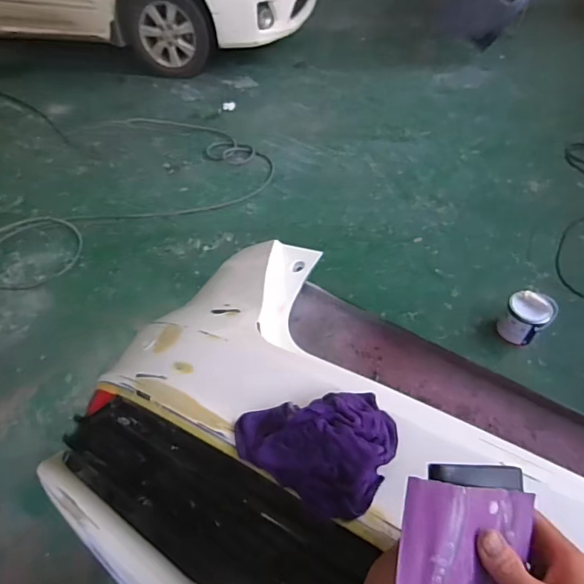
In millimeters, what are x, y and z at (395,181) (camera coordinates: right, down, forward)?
(530, -572, 2564)

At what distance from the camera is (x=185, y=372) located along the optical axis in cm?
67.0

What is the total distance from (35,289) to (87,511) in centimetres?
178.7

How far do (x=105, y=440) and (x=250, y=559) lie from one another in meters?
0.286

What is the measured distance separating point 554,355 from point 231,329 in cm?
161.1

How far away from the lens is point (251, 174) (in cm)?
265.5

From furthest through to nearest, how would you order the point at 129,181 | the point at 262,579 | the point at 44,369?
the point at 129,181, the point at 44,369, the point at 262,579

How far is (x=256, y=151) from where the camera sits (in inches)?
110.46

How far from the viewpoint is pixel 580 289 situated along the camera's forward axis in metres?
2.117

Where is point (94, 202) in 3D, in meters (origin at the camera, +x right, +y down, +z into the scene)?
(-1.077, -0.478, 2.493)

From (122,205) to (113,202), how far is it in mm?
56

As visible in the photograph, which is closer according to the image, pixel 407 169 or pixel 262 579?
pixel 262 579

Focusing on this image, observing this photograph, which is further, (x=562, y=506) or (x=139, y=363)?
(x=139, y=363)

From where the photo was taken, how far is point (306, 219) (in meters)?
2.389

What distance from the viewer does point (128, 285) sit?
2.082 m

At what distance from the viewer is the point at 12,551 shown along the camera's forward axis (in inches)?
53.40

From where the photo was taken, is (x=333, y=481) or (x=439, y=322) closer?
(x=333, y=481)

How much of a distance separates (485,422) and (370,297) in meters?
1.309

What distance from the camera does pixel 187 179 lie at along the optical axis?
8.687 ft

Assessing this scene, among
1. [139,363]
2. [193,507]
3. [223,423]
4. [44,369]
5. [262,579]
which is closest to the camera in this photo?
[262,579]

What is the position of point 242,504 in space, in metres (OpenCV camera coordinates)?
(-0.058, 0.240, 0.496)

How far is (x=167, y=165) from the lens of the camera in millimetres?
2715

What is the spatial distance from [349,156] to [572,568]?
2.581 m
